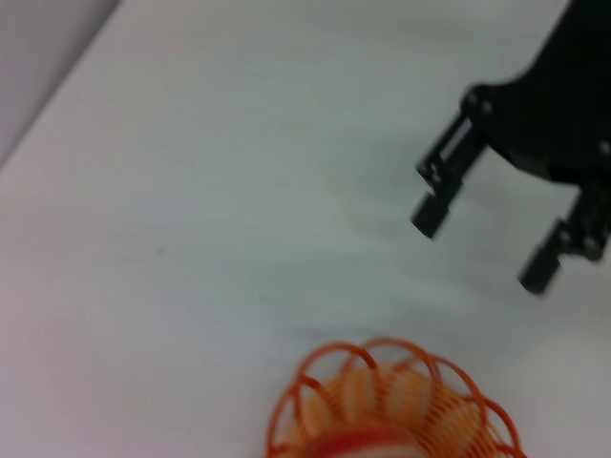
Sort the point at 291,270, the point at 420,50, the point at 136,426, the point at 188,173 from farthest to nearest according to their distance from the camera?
the point at 420,50 → the point at 188,173 → the point at 291,270 → the point at 136,426

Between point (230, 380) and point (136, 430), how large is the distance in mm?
56

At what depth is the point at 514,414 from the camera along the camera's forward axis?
0.310 metres

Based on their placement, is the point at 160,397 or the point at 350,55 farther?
the point at 350,55

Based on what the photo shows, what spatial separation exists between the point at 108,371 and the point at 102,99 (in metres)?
0.250

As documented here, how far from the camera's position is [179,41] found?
0.534 m

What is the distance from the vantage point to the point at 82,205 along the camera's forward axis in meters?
0.418

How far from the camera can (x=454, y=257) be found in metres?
0.373

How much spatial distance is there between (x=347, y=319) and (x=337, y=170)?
0.404ft

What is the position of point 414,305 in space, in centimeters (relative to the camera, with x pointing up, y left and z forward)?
(-4.5, -7.0, 35.2)

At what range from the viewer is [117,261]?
0.385 metres

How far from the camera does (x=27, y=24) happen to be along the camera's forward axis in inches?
17.44

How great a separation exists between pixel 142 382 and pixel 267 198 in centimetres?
15.0

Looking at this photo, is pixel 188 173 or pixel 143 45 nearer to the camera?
pixel 188 173

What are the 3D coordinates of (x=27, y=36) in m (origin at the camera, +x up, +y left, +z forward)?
(0.148, 0.206, 0.445)

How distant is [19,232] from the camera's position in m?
0.406

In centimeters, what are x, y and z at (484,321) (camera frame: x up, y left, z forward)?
(-5.3, -10.9, 34.4)

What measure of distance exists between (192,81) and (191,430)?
0.300 m

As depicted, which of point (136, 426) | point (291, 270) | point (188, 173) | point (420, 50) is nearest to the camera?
point (136, 426)

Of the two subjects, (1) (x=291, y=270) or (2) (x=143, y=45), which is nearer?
(1) (x=291, y=270)

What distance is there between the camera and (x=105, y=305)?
1.197 ft

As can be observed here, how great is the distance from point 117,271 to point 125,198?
0.063 m

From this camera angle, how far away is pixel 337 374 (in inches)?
12.94
